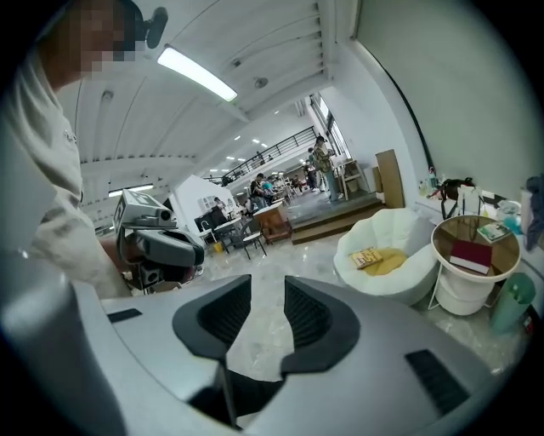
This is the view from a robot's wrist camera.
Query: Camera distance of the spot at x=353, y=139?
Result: around 8.6 feet
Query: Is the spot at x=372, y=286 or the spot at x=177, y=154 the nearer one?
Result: the spot at x=372, y=286
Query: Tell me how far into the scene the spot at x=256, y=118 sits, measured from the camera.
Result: around 8.1 feet
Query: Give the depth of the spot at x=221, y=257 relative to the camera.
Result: around 10.6 feet
